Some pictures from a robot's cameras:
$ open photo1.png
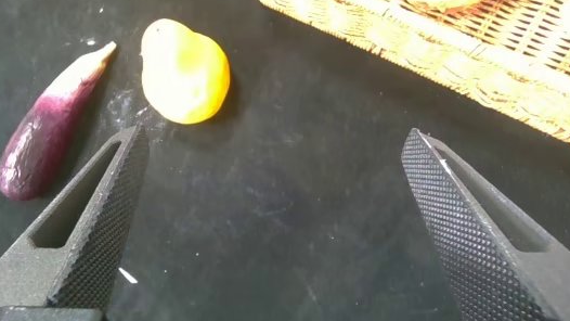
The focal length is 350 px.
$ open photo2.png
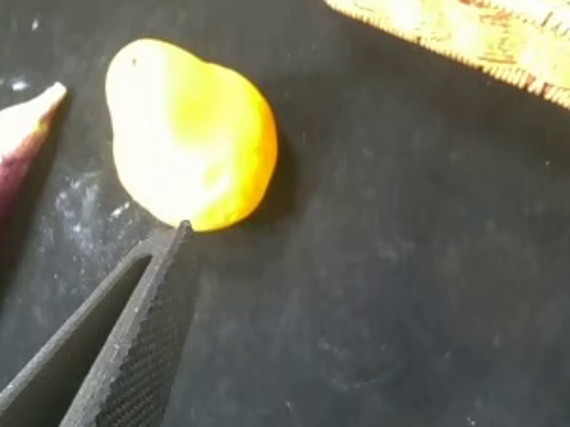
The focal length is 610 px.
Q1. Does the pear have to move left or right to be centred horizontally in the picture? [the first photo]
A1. right

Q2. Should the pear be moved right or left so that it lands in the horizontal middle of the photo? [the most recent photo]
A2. right

